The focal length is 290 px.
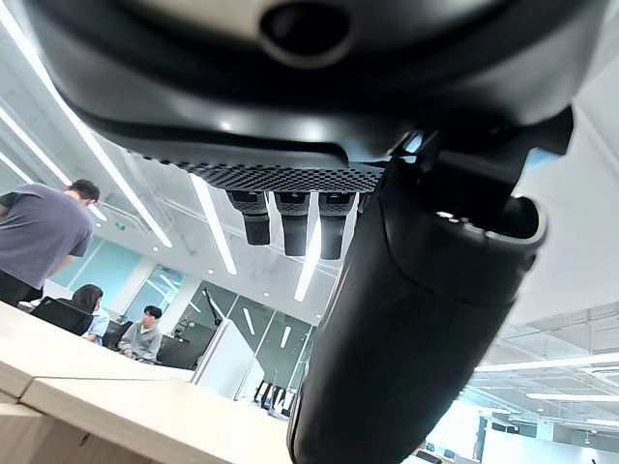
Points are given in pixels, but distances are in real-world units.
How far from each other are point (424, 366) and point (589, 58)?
0.197 feet

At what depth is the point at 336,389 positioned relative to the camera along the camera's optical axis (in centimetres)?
7.2

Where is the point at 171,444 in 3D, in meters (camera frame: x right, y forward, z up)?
(-0.116, 0.225, -0.154)

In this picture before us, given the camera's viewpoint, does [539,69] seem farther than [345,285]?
No

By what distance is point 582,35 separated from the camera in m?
0.037

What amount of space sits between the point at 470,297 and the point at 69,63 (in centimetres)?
7.9

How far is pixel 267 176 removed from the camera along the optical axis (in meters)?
0.084

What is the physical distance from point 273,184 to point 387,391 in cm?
6.6

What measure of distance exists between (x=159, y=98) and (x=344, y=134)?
0.033 meters

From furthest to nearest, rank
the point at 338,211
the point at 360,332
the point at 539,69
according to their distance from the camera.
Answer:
1. the point at 338,211
2. the point at 360,332
3. the point at 539,69

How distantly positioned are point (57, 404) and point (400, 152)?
0.906 feet

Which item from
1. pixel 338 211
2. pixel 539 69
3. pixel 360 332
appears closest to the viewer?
pixel 539 69

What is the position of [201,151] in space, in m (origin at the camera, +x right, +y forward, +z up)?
(-0.026, 0.063, 0.020)

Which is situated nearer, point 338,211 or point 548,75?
point 548,75

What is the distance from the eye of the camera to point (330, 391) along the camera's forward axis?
0.073 m

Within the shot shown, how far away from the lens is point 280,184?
92 mm

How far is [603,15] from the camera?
34 millimetres

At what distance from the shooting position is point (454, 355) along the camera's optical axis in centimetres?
6.1

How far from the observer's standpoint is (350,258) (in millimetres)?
68

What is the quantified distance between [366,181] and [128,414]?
0.266 m

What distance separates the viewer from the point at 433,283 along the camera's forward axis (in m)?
0.055

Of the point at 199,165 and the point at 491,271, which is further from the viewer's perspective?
the point at 199,165

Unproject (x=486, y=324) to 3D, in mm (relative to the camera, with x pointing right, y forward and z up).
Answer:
(33, 59, -16)
